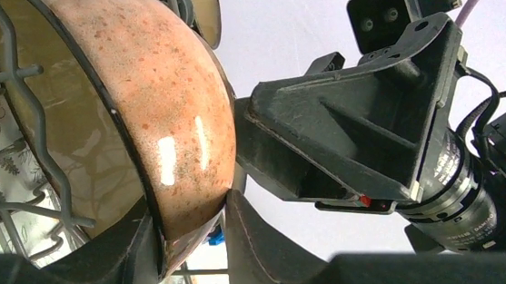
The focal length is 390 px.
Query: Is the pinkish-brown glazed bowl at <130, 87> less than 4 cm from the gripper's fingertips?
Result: No.
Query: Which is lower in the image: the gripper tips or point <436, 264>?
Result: Point <436, 264>.
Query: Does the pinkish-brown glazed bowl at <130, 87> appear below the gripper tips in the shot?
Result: No.
